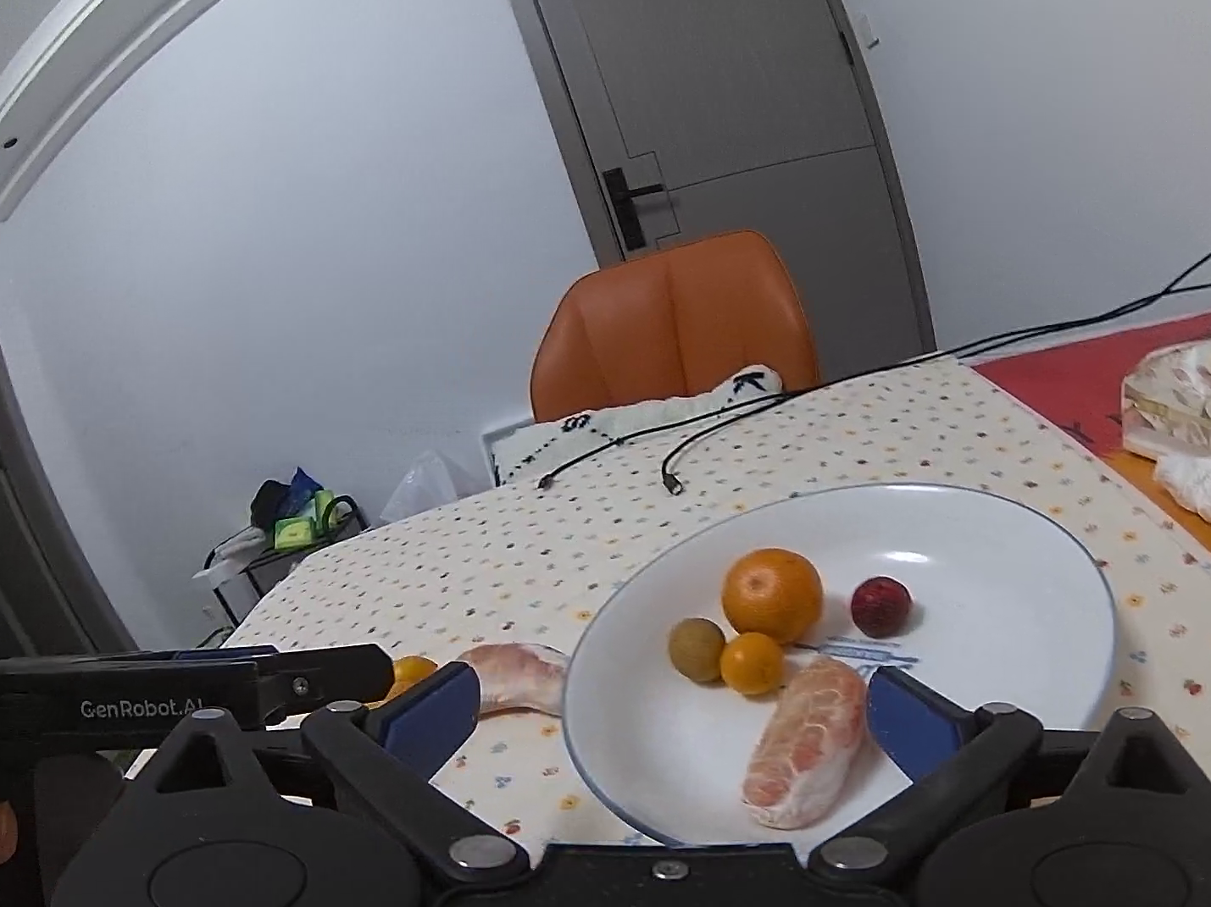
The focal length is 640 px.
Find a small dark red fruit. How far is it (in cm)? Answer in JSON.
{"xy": [880, 607], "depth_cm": 24.8}
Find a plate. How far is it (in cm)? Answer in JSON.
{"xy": [1012, 618], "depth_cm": 22.2}
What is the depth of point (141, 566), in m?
1.998
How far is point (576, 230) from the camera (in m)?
1.604
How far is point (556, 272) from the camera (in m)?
1.650
